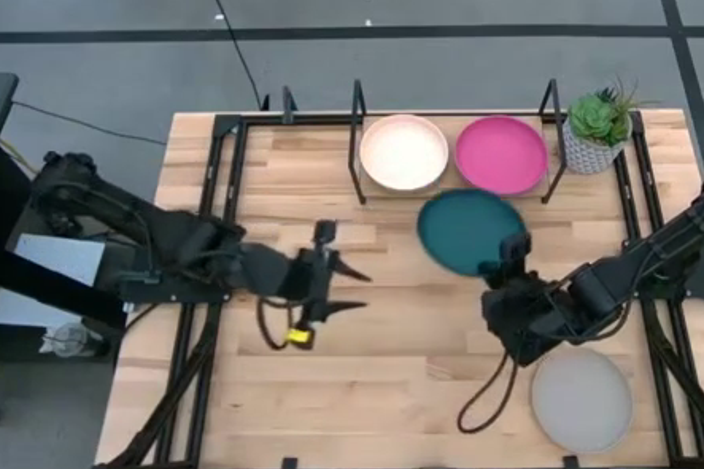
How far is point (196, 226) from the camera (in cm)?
64.7
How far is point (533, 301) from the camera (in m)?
0.735
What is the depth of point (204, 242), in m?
0.644
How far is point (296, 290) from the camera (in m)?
0.656
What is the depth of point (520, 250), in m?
0.759
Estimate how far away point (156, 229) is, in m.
0.646
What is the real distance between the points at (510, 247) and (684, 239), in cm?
22.9
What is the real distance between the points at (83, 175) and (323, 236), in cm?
32.1
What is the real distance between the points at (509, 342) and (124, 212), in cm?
53.3
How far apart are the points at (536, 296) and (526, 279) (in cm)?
4.0
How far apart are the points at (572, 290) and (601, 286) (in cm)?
3.7
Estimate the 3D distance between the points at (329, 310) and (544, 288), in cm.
31.1
